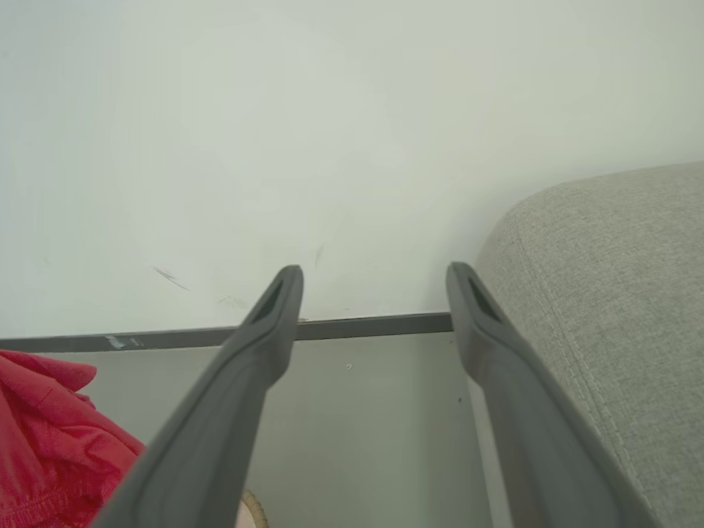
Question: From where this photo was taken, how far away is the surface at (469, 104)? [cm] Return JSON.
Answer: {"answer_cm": 39.4}

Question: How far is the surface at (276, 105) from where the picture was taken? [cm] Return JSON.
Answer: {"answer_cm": 41.2}

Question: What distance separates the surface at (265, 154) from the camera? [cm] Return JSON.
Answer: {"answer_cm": 44.9}

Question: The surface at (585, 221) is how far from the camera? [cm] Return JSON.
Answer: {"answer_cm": 25.8}

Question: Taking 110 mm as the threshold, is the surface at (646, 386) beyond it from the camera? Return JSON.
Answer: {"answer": true}

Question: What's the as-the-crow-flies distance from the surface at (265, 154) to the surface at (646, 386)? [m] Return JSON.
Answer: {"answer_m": 0.422}

